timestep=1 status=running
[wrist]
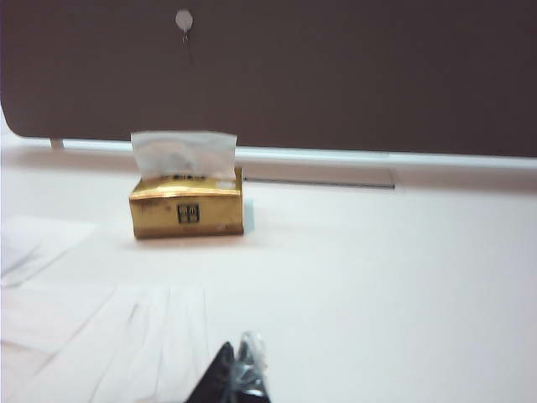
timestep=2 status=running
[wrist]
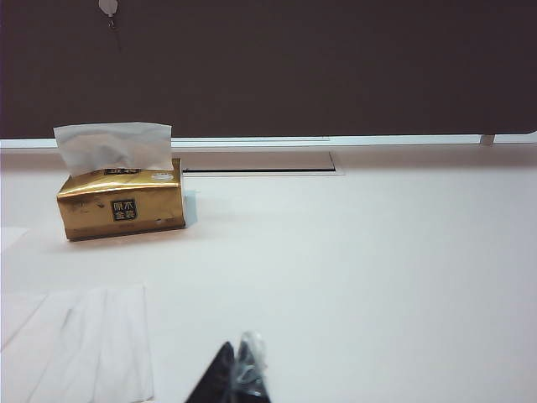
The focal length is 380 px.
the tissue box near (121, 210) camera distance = 444 millimeters
